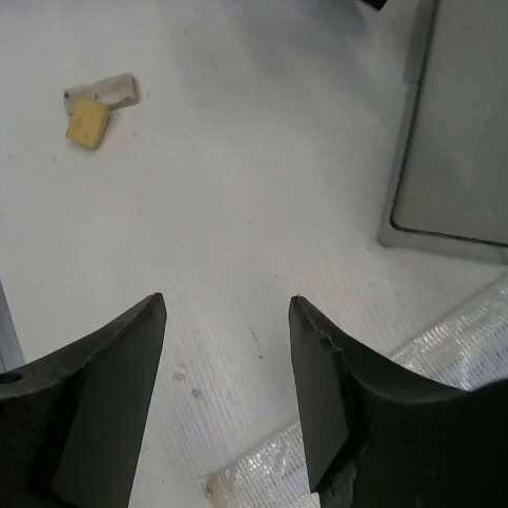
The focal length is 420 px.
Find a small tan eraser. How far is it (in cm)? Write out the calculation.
Position in the image: (89, 119)
Opposite edges: (80, 143), (96, 100)
Apparent span = √((96 - 80)² + (143 - 100)²) = 46 px
True span ≈ 3.2 cm
Depth = focal length · true span / apparent span = 420 · 3.2 / 46 = 29.2 cm
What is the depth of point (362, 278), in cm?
26.4
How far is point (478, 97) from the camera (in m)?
0.273
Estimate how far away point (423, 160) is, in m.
0.272
